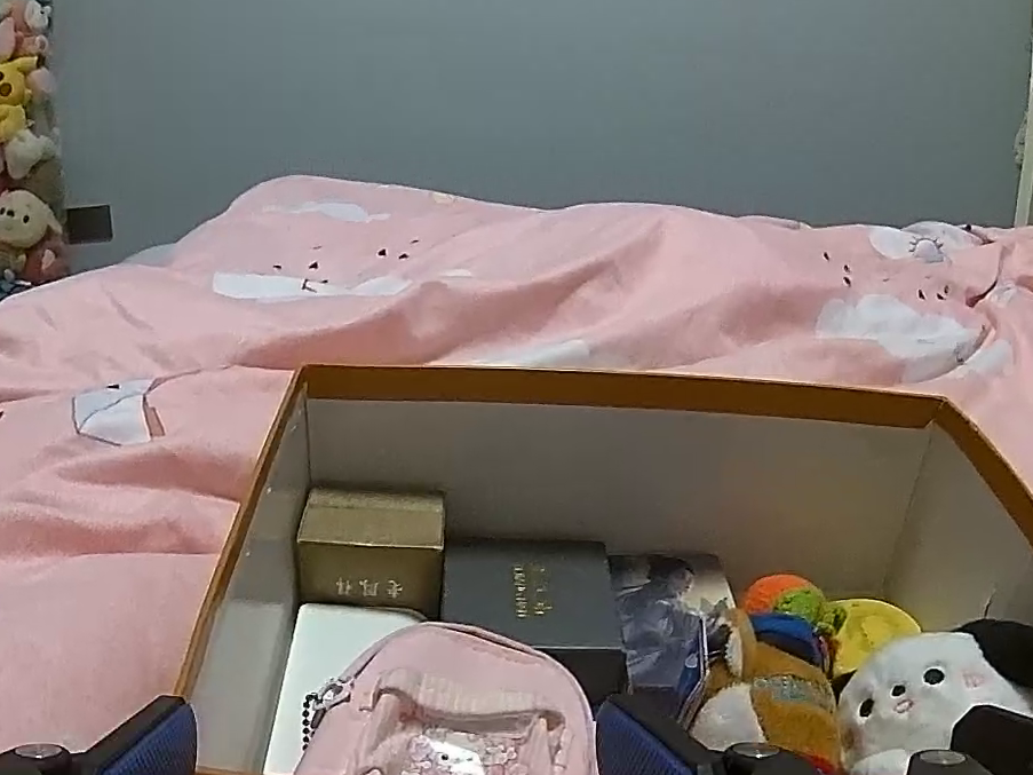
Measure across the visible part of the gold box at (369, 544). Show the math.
Actual size ≈ 4.8 cm
Edge pixels: (365, 607), (374, 492)
Size in the image = sqrt((374 - 365)^2 + (607 - 492)^2) = 115 px
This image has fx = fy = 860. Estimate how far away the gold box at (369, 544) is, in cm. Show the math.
Distance from the camera = focal length * actual size / size in the image = 860 * 4.8 / 115 = 35.9 cm
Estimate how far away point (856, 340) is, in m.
0.583
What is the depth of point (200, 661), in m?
0.211
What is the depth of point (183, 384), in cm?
47.6
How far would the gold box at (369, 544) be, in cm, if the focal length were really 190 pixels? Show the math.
Distance from the camera = focal length * actual size / size in the image = 190 * 4.8 / 115 = 7.9 cm
